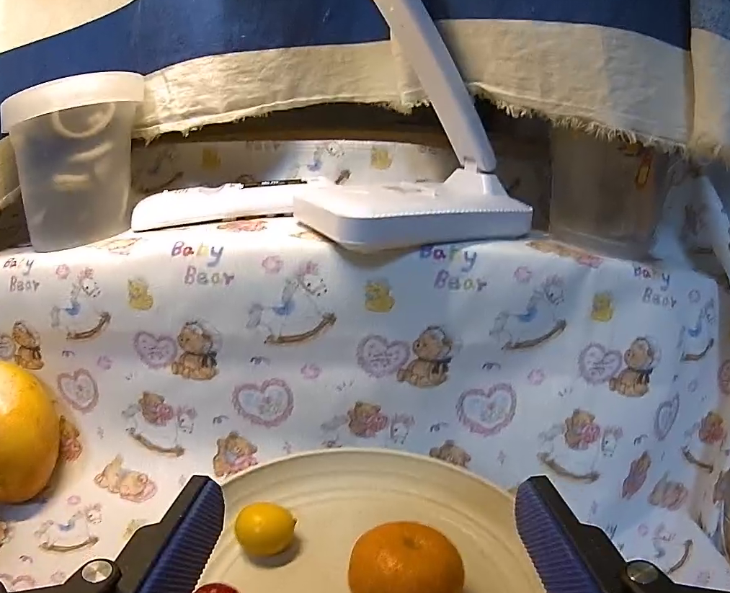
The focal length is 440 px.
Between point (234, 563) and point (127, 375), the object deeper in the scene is point (127, 375).
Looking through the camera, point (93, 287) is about 8.7 inches away.
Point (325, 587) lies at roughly 6.9 inches from the camera.
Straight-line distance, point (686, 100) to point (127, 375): 13.4 inches.
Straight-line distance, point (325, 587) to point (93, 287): 8.1 inches.
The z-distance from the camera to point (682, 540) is 8.5 inches.
